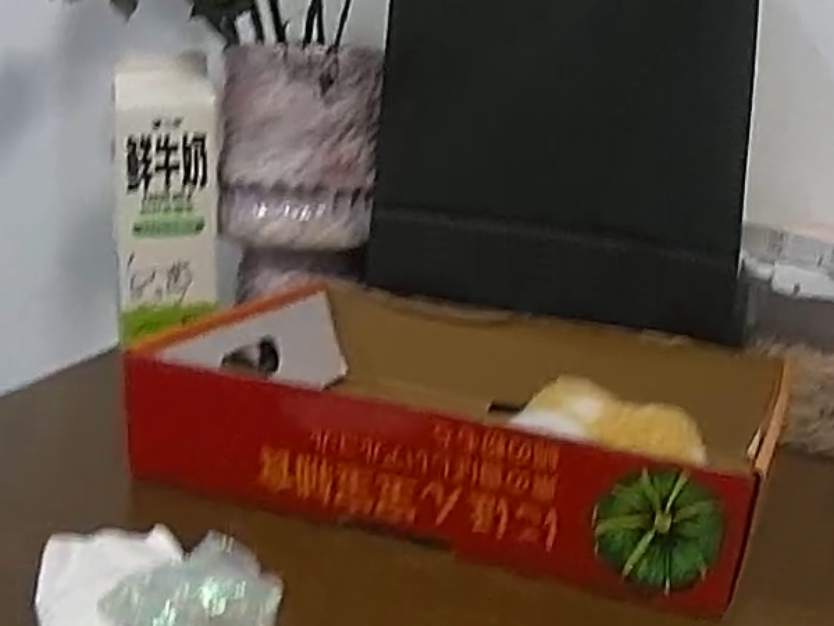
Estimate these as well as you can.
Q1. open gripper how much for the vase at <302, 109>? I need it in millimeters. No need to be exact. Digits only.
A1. 109

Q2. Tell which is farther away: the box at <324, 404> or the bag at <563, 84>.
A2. bag

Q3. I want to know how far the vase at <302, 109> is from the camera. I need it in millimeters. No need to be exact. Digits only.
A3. 687

